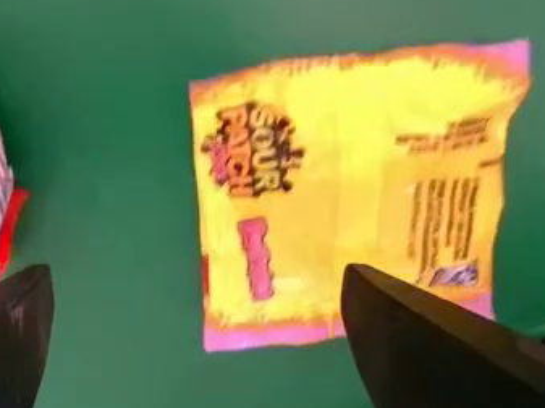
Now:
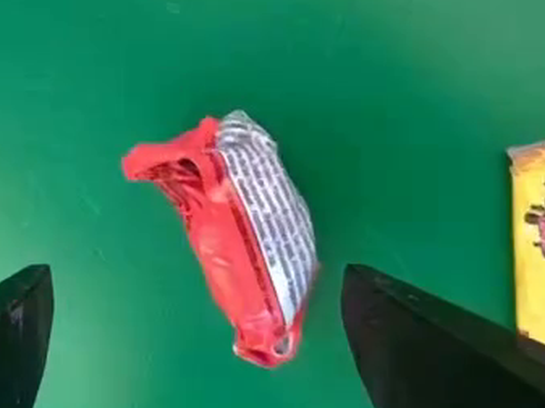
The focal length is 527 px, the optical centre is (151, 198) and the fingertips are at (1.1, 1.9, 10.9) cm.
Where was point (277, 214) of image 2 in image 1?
out of view
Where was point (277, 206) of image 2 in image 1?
out of view
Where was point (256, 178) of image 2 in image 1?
out of view
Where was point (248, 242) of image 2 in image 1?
out of view
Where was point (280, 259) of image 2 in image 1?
out of view
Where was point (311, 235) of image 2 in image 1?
[1, 159]
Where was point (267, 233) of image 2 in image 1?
out of view
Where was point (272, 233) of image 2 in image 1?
out of view
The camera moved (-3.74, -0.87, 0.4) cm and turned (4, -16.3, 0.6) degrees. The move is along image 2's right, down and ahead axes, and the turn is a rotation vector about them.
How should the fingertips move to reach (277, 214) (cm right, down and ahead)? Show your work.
In image 1: out of view, so can't triangulate
Estimated depth ≈ 12.1 cm
Right of the camera = (x - centre x) × depth / focal length = (277 - 151) × 12.1 / 527 = 2.9 cm
Down from the camera = (y - centre y) × depth / focal length = (214 - 198) × 12.1 / 527 = 0.4 cm
Offset = (right, down, depth) - fingertips = (2.9, 0.4, 12.1) - (1.1, 1.9, 10.9) = (1.8, -1.5, 1.2) cm
Would closing now pinch that exact spot? no
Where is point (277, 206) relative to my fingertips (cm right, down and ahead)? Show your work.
In image 1: out of view, so can't triangulate
Estimated depth ≈ 12.1 cm
Right of the camera = (x - centre x) × depth / focal length = (277 - 151) × 12.1 / 527 = 2.9 cm
Down from the camera = (y - centre y) × depth / focal length = (206 - 198) × 12.1 / 527 = 0.2 cm
Offset = (right, down, depth) - fingertips = (2.9, 0.2, 12.1) - (1.1, 1.9, 10.9) = (1.8, -1.7, 1.2) cm
Would closing now pinch that exact spot? no
